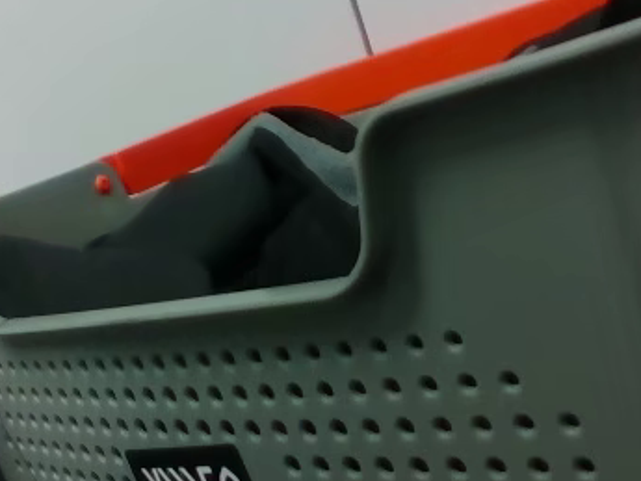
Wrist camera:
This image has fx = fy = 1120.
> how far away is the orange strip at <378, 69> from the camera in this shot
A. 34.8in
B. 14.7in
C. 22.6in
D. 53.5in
C. 22.6in
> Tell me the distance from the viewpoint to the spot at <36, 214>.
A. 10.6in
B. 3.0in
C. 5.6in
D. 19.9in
D. 19.9in
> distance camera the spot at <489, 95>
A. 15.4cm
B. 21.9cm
B. 21.9cm
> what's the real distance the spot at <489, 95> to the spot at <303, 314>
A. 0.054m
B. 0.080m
B. 0.080m
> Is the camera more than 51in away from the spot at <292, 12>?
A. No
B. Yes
A. No
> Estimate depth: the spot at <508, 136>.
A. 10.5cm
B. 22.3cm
B. 22.3cm
